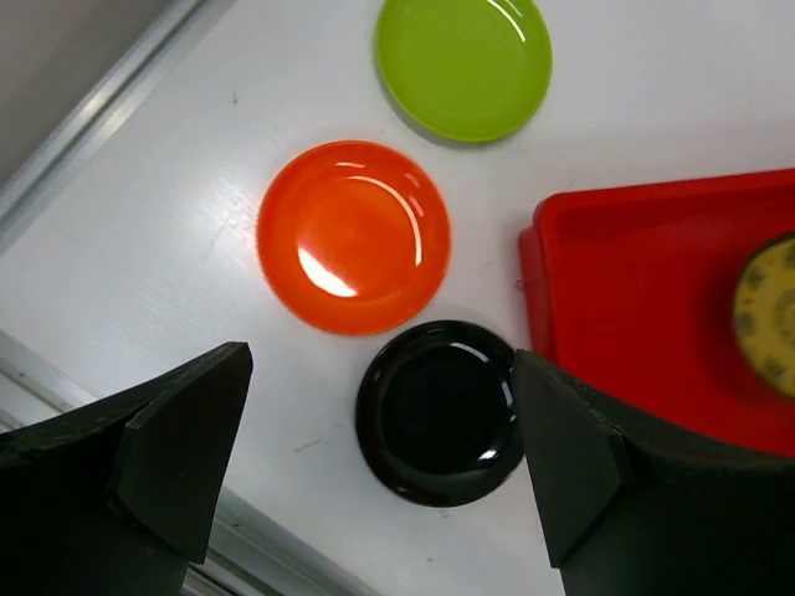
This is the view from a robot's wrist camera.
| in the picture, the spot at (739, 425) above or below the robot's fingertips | below |
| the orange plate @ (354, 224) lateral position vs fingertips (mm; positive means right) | -30 |
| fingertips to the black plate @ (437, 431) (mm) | 263 |
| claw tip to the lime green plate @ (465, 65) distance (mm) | 338 |
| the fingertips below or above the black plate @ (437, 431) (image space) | above |
